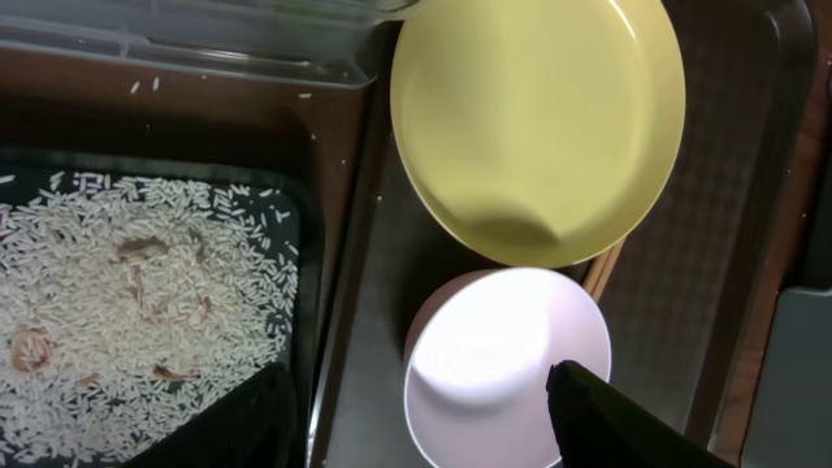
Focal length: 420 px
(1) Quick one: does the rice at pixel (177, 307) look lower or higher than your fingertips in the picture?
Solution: In the picture, the rice at pixel (177, 307) appears higher than the fingertips.
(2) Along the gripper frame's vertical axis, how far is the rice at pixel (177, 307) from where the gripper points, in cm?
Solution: Move the gripper 5.1 cm down.
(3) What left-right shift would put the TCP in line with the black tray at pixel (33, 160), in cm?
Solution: It comes to 17.1 cm left.
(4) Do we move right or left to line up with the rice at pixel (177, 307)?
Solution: Confirmed: left.
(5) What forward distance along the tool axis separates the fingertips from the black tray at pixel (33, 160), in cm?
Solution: The black tray at pixel (33, 160): 11.0 cm.
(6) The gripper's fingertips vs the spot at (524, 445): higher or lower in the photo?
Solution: The gripper's fingertips are higher in the photo.
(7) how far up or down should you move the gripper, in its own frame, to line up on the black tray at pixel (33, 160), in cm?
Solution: It's 2.0 cm up.
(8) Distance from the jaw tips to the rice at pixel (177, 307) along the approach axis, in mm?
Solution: It's 99 mm.
